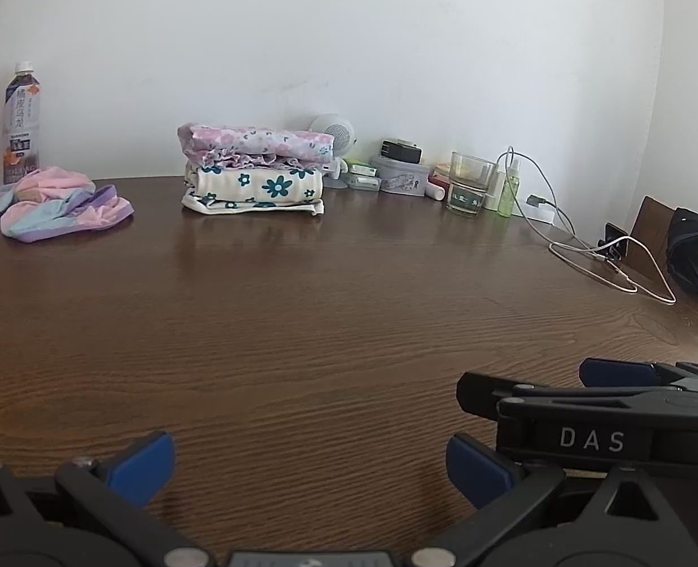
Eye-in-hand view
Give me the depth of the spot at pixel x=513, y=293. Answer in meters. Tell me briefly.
Maybe 0.419 m.
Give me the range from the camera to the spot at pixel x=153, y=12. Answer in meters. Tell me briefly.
About 0.535 m.
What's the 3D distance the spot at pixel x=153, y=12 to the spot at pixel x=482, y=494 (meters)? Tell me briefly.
I get 0.760 m.
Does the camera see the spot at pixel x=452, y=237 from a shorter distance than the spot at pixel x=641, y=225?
Yes.
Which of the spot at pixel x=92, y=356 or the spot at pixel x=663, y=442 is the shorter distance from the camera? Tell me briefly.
I'd say the spot at pixel x=663, y=442.
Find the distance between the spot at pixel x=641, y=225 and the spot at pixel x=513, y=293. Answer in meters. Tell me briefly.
Just about 1.110 m.
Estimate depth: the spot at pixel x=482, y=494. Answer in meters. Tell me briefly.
0.106 m, roughly.
